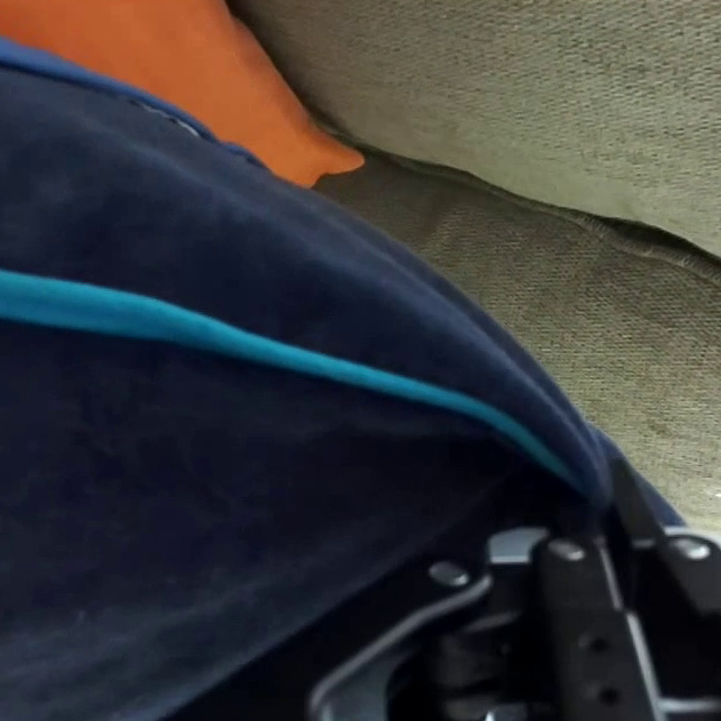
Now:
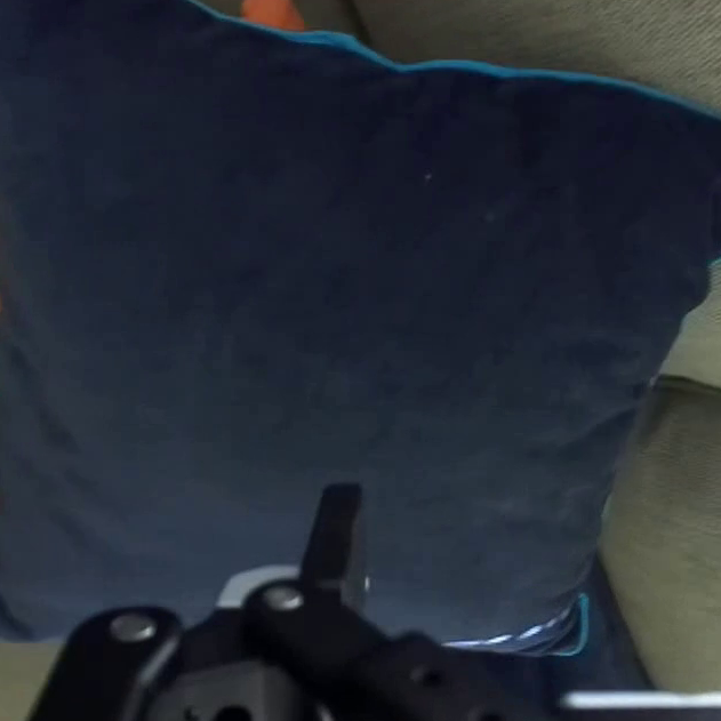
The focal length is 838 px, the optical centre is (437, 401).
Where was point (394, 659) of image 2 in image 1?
on the gripper
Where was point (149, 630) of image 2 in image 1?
on the gripper
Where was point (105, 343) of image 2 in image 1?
out of view
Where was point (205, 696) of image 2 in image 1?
on the gripper
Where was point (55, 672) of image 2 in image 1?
on the gripper
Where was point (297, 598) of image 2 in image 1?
on the gripper
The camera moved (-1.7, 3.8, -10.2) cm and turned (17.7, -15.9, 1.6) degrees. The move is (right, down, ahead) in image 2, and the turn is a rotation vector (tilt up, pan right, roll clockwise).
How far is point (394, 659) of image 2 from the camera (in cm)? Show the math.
Same point in image 1: it moves with the camera, so can't triangulate
Depth ≈ 9.4 cm
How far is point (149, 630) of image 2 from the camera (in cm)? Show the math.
Same point in image 1: it moves with the camera, so can't triangulate
Depth ≈ 10.6 cm
